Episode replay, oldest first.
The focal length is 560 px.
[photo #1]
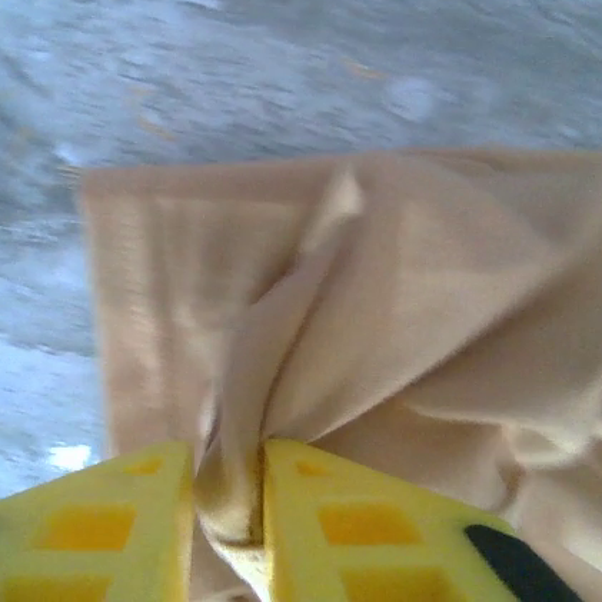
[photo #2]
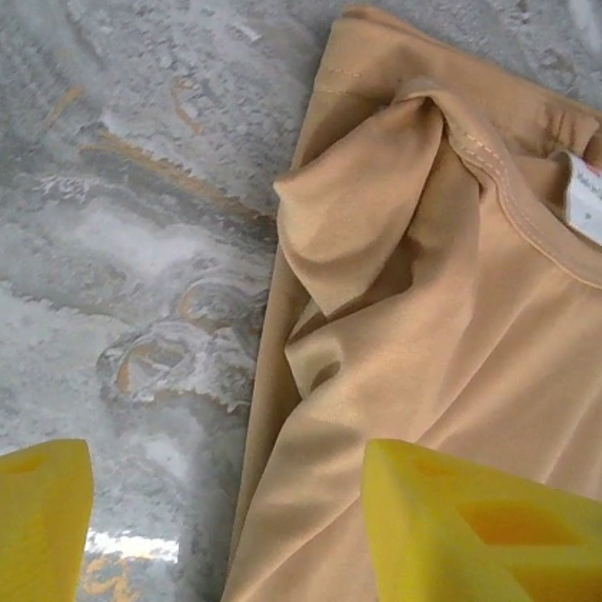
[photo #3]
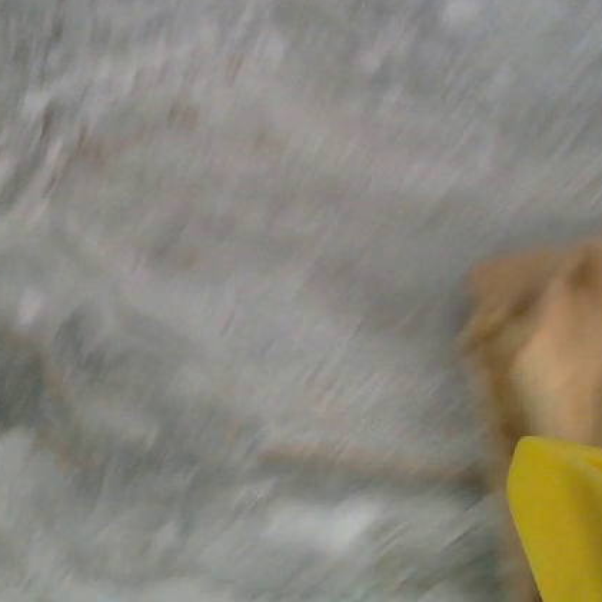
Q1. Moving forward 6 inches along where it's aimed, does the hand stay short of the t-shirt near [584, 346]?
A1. No.

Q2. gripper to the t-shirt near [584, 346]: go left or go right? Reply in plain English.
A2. To bring the tool in line with the t-shirt near [584, 346], nudge it right.

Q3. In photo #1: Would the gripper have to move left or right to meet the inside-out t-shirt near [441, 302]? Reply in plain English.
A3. Relative to the end effector, the inside-out t-shirt near [441, 302] falls on the right.

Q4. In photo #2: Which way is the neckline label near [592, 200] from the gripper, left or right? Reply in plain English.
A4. To center on the neckline label near [592, 200], the arm must translate right.

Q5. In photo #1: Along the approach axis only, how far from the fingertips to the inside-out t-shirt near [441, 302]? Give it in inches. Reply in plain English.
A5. The approach depth from the fingertips to the inside-out t-shirt near [441, 302] is about 1.1 inches.

